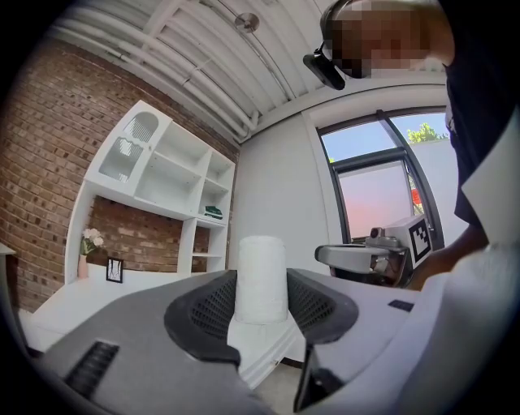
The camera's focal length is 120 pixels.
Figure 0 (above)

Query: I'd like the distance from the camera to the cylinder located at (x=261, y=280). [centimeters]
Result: 8.8 cm
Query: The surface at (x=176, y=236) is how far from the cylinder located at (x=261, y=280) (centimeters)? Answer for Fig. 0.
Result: 116.8 cm
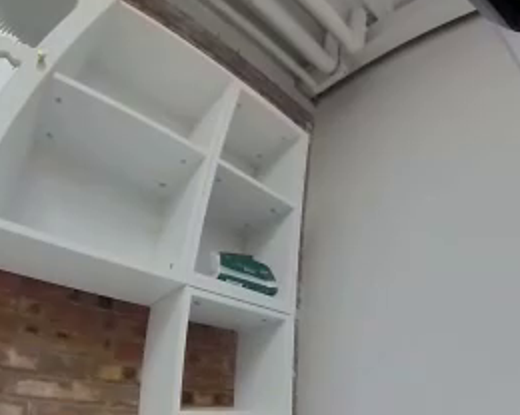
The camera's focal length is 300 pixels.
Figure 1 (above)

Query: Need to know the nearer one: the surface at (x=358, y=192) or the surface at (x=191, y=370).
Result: the surface at (x=191, y=370)
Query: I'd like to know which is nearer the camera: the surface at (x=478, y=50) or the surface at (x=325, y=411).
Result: the surface at (x=325, y=411)
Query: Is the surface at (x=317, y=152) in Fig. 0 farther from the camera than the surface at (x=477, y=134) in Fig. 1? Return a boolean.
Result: true
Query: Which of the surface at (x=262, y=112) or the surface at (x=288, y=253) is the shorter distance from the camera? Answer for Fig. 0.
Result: the surface at (x=288, y=253)
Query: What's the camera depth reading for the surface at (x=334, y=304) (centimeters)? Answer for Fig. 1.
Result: 110.0 cm
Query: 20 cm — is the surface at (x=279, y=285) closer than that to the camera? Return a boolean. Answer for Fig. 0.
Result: true
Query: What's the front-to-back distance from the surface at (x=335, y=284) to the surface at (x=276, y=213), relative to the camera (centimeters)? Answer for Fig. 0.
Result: 113.3 cm
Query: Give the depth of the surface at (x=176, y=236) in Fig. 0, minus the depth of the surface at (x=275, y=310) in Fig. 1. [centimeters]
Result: 19.7 cm
